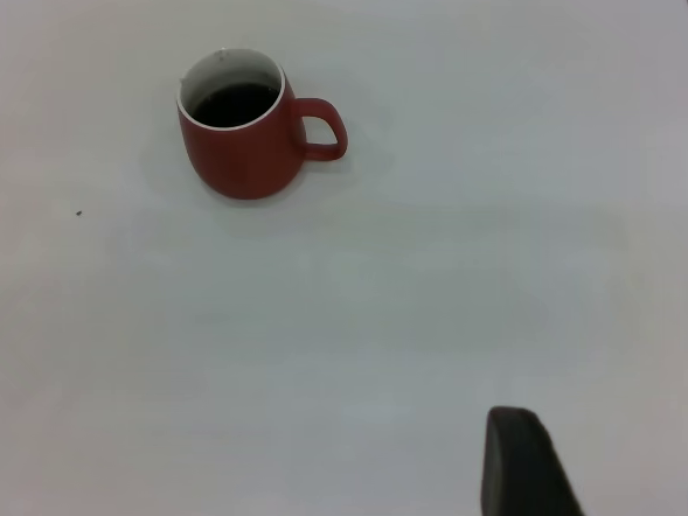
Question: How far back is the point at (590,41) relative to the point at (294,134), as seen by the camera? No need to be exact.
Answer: 10 cm

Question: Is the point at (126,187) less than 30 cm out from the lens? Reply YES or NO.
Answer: NO

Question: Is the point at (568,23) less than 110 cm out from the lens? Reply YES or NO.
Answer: YES

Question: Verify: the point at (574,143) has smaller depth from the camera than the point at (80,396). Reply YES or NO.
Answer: NO

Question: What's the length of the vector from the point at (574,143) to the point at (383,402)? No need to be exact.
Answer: 27 cm

